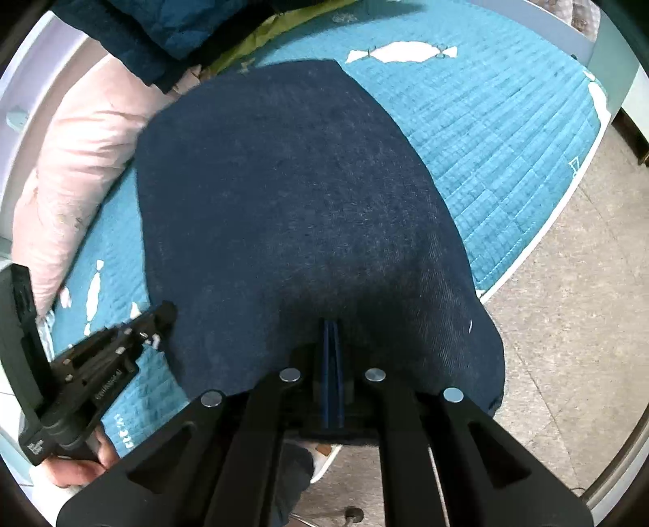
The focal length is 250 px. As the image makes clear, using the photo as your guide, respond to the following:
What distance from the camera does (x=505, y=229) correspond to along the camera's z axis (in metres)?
0.147

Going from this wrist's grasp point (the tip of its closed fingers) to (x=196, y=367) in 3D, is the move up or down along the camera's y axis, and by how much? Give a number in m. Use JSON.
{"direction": "down", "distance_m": 0.029}

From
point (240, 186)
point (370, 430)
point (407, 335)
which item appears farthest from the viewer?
point (240, 186)

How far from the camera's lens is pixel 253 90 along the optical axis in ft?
0.550

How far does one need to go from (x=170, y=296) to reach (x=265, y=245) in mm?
82

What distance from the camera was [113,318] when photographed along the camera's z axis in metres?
0.362

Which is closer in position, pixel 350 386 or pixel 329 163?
pixel 350 386

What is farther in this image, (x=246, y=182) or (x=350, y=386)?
(x=246, y=182)

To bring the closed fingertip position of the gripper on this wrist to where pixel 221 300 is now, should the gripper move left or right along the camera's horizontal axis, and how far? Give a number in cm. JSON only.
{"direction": "left", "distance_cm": 6.1}

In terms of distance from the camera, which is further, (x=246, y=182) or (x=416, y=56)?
(x=416, y=56)

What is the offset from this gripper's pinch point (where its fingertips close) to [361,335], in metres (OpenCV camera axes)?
(0.016, -0.003, -0.015)

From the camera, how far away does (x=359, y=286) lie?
0.396ft

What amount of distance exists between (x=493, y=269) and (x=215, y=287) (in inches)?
7.16

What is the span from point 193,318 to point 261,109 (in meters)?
0.155

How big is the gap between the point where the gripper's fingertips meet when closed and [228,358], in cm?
5.8

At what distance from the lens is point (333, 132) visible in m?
0.143

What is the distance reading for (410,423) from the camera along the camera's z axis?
0.054m

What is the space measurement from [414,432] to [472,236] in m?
0.145

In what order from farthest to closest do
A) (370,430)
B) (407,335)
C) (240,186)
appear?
(240,186) > (407,335) > (370,430)

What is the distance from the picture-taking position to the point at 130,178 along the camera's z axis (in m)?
0.449

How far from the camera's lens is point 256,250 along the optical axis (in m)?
0.137

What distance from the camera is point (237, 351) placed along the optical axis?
0.129m

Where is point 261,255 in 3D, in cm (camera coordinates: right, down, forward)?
(-3.4, -0.4, 13.6)

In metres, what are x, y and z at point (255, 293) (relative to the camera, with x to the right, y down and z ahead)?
(-0.037, 0.016, 0.133)

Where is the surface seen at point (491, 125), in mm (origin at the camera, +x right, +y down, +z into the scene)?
(147, -121, 160)

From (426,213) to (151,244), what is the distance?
194 millimetres

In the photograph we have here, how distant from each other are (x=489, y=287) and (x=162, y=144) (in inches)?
11.36
